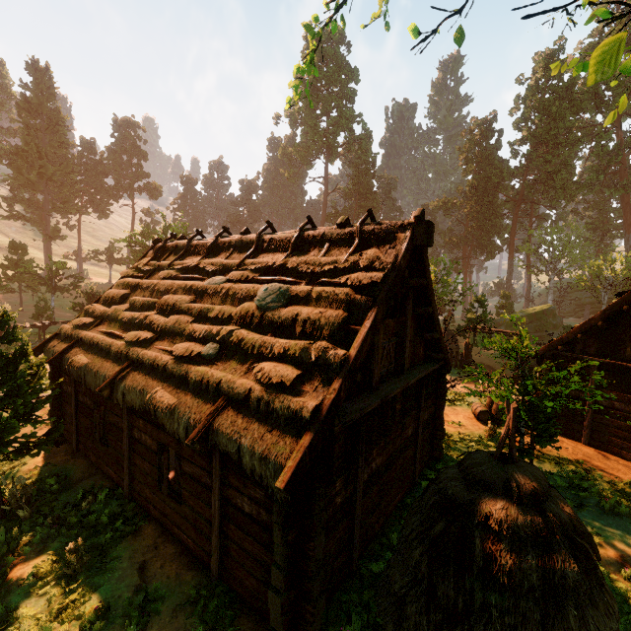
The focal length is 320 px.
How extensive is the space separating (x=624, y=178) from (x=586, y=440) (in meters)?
52.0

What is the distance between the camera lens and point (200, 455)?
265 inches

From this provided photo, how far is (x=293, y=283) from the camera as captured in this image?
26.6 feet

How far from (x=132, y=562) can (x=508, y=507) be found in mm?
7626

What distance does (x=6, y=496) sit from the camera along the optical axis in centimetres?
903

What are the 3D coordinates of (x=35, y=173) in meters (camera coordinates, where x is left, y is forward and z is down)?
(42.12, 47.38, -21.39)

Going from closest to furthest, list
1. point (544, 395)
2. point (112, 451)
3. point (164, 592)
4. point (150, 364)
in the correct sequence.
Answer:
point (164, 592) < point (150, 364) < point (112, 451) < point (544, 395)

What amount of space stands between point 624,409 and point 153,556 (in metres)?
16.5

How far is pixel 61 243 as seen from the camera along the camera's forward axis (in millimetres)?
73312

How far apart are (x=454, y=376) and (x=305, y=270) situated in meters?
19.4

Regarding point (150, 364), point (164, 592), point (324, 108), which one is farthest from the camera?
point (324, 108)

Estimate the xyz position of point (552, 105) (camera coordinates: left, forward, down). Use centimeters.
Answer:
(-3530, 4697, -3134)

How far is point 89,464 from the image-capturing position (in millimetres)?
10477

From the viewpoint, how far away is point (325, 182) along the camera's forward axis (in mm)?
64188

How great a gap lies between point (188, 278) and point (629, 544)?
14.5 meters

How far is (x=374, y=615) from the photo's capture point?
5.66 metres

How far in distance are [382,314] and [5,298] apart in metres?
57.0

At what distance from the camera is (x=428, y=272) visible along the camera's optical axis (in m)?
8.59

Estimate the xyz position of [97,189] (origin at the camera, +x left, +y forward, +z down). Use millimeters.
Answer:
(38871, 56156, -22375)

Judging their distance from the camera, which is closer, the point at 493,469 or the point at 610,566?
the point at 493,469

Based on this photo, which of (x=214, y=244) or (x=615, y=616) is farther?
(x=214, y=244)

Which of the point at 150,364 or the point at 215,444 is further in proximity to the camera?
the point at 150,364

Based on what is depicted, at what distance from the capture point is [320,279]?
25.0 ft
